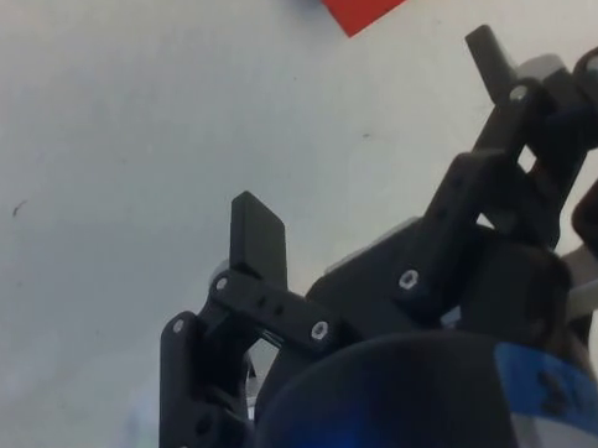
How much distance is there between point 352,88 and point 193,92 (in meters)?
0.092

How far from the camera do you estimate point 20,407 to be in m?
0.616

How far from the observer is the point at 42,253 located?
0.506 metres

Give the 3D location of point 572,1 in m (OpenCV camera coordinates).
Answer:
(0.146, -0.119, 0.414)

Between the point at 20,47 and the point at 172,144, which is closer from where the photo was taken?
the point at 20,47

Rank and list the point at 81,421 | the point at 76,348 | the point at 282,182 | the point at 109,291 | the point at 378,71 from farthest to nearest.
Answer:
1. the point at 81,421
2. the point at 76,348
3. the point at 109,291
4. the point at 282,182
5. the point at 378,71

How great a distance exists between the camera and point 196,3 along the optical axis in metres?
0.398

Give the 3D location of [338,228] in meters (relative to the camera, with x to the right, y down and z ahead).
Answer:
(0.027, 0.003, 0.510)

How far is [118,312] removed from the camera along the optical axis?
1.803ft

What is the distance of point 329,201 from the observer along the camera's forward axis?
0.494m

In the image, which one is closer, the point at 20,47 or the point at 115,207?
the point at 20,47

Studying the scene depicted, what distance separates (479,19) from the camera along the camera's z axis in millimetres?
417

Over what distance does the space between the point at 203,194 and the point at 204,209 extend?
12 millimetres

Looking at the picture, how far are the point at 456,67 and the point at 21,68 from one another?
0.244 metres

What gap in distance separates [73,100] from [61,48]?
1.28 inches

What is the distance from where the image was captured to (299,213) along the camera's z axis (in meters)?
0.498

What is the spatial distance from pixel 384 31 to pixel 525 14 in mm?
76

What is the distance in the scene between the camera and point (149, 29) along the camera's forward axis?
40.6 centimetres

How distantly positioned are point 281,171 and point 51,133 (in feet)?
0.462

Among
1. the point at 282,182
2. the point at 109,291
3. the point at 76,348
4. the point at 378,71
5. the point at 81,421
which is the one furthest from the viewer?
the point at 81,421

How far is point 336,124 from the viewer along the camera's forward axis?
0.455 metres

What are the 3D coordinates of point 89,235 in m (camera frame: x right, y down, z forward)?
(-0.140, 0.008, 0.499)
